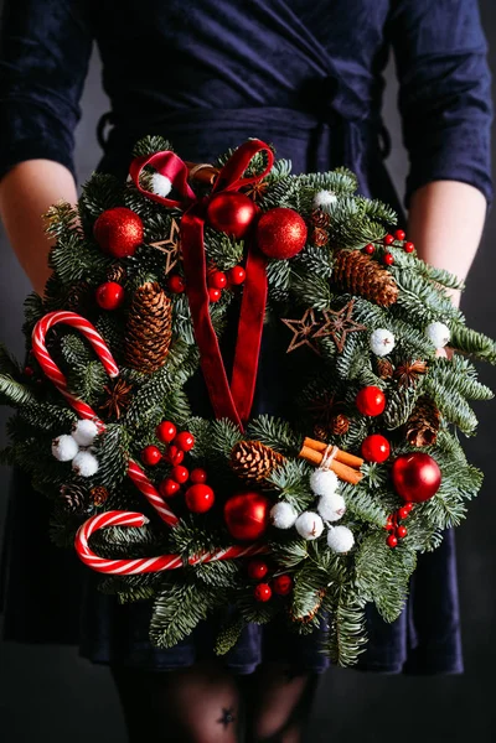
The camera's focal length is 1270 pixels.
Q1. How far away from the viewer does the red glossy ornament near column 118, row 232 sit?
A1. 99.8 cm

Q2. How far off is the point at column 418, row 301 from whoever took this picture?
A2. 102.1 cm

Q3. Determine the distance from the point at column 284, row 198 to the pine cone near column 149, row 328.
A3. 15.7 cm

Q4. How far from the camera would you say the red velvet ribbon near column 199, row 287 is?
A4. 100.6 cm

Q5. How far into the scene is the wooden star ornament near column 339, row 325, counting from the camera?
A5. 100.5 cm

